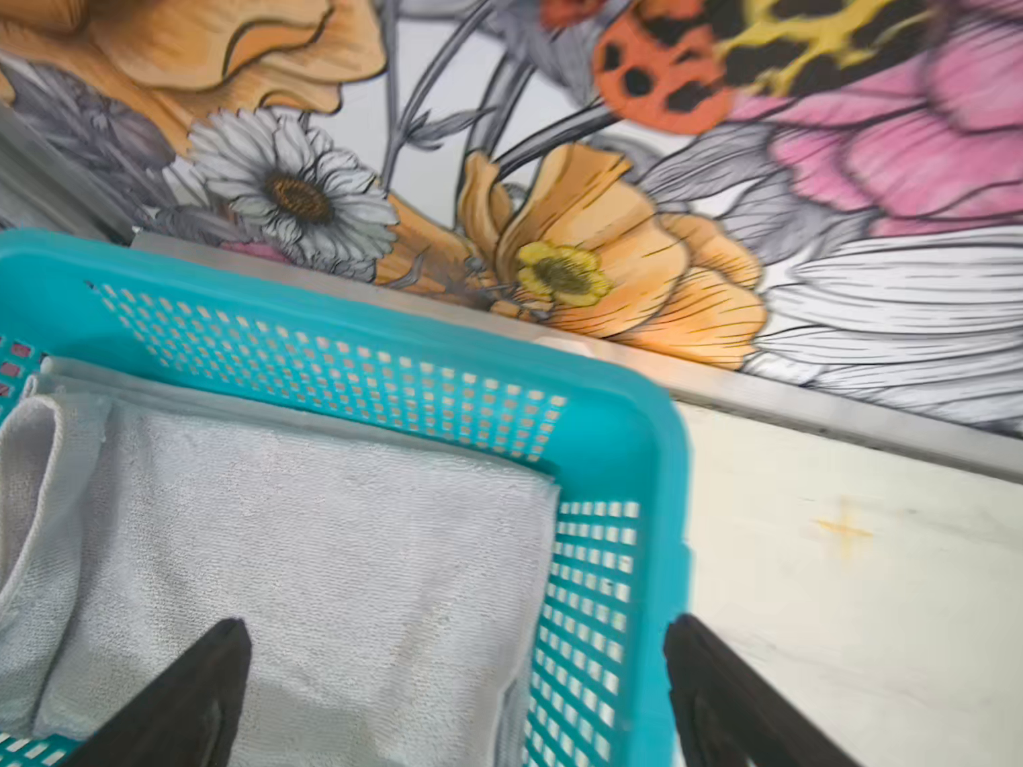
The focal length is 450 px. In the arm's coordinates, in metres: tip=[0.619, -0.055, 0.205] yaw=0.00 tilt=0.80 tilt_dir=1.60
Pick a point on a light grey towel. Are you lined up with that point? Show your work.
Light grey towel: pixel (285, 545)
Spot straight below the gripper: (464, 593)
Error right in the picture ~ -0.103 m
Error up in the picture ~ 0.024 m
Picture right, in the arm's axes = (cos(yaw), sin(yaw)) = (cos(0.00), sin(0.00)) = (1.000, 0.000)
Picture up, in the arm's axes = (-sin(yaw), cos(yaw)) = (0.000, 1.000)
Move = error right * picture right + error up * picture up = -0.103 * (1.000, 0.000) + 0.024 * (0.000, 1.000) = (-0.103, 0.024) m
Goal = tip + move = (0.619, -0.055) + (-0.103, 0.024) = (0.516, -0.031) m
Distance to move = sqrt((-0.103)**2 + 0.024**2) = 0.106 m
Lined up (within 0.02 m)? 0.106 >= 0.02, so no
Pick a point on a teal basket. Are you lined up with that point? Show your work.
Teal basket: pixel (319, 307)
Spot straight below the gripper: (464, 593)
Error right in the picture ~ -0.064 m
Error up in the picture ~ 0.118 m
Picture right, in the arm's axes = (cos(yaw), sin(yaw)) = (cos(0.00), sin(0.00)) = (1.000, 0.000)
Picture up, in the arm's axes = (-sin(yaw), cos(yaw)) = (0.000, 1.000)
Move = error right * picture right + error up * picture up = -0.064 * (1.000, 0.000) + 0.118 * (0.000, 1.000) = (-0.064, 0.118) m
Goal = tip + move = (0.619, -0.055) + (-0.064, 0.118) = (0.555, 0.063) m
Distance to move = sqrt((-0.064)**2 + 0.118**2) = 0.134 m
Lined up (within 0.02 m)? 0.134 >= 0.02, so no
